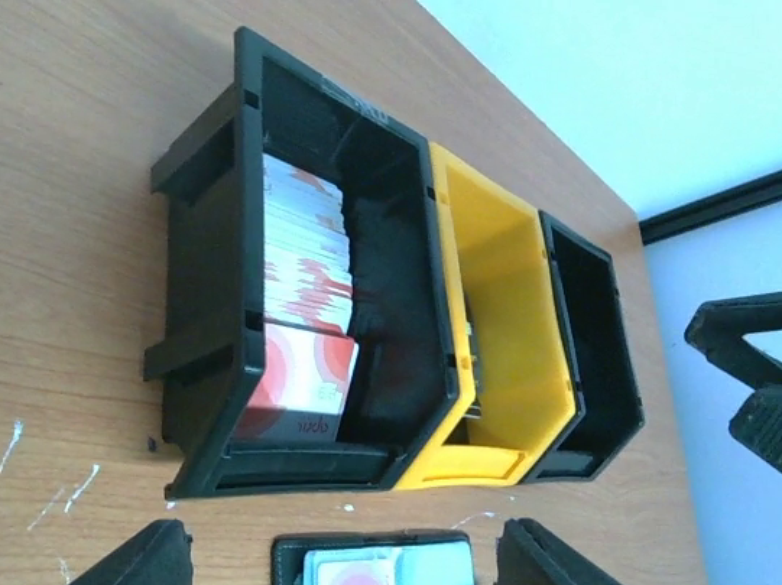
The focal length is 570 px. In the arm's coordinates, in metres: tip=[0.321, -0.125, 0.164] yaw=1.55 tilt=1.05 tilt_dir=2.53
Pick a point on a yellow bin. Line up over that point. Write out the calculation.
Yellow bin: pixel (497, 263)
Going straight down, the gripper lands at: (43, 560)
Gap right in the image ≈ 0.243 m
Gap up in the image ≈ 0.192 m
Image right, in the arm's axes = (cos(yaw), sin(yaw)) = (cos(1.55), sin(1.55)) = (0.021, 1.000)
Image up, in the arm's axes = (-sin(yaw), cos(yaw)) = (-1.000, 0.021)
Move = gap right × image right + gap up × image up = 0.243 × (0.021, 1.000) + 0.192 × (-1.000, 0.021) = (-0.187, 0.247) m
New position = tip + move = (0.321, -0.125) + (-0.187, 0.247) = (0.134, 0.122) m
Distance to move = √((-0.187)² + 0.247²) = 0.310 m
Lined up before the move (within 0.02 m)? 0.310 ≥ 0.02, so no
